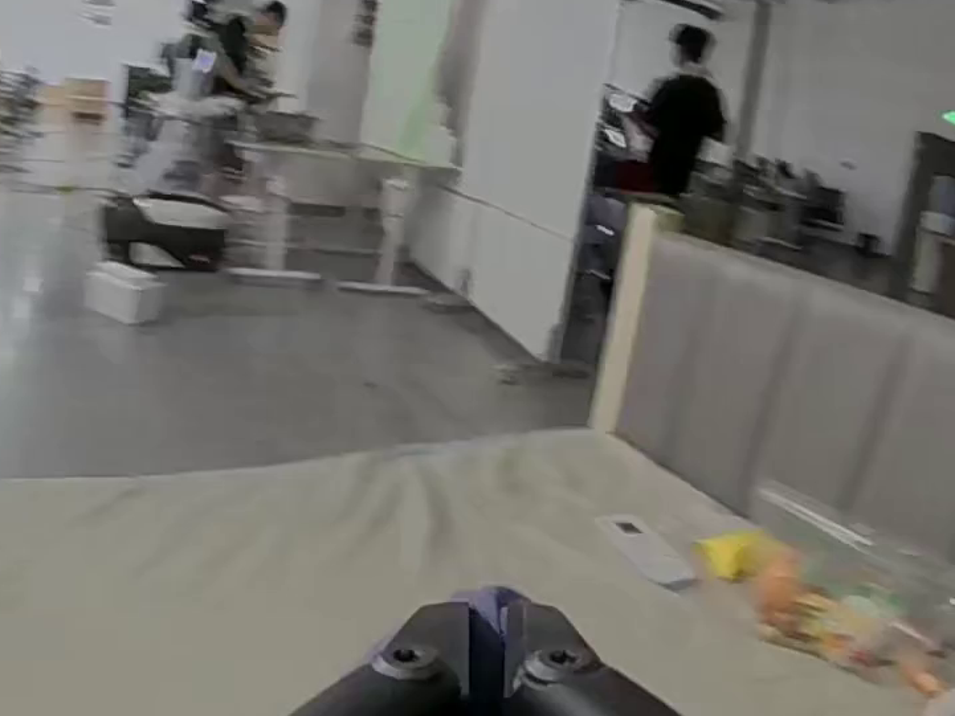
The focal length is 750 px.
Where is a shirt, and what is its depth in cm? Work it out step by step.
Location: (688, 113)
Endpoints: (677, 73), (691, 173)
Span in the image = √((691 − 677)² + (173 − 73)²) = 101 px
True span ≈ 57.4 cm
Depth = focal length × true span ÷ span in the image = 750 × 57.4 ÷ 101 = 426.2 cm
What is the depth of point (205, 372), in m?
2.580
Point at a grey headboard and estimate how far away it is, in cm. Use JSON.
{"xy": [953, 430], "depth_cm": 73.2}
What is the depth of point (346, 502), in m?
0.924
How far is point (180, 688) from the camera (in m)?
0.552
